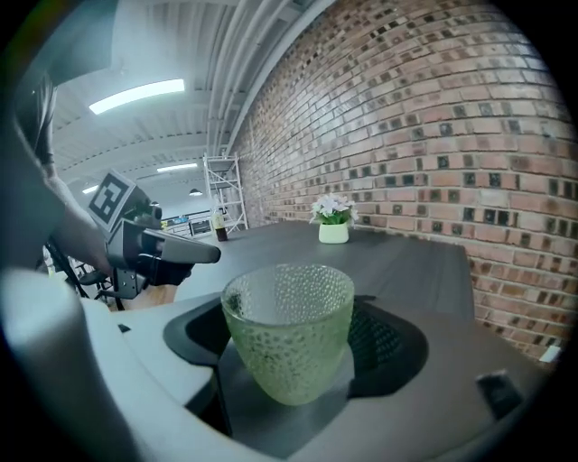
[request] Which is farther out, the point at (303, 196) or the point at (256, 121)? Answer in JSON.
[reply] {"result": "point at (256, 121)"}
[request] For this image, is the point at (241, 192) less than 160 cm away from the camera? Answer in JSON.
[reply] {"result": false}
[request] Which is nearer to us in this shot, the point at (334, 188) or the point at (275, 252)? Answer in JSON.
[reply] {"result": "point at (275, 252)"}
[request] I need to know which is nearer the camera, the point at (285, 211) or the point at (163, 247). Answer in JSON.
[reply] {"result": "point at (163, 247)"}
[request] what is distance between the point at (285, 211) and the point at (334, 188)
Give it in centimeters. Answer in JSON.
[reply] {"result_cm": 61.5}
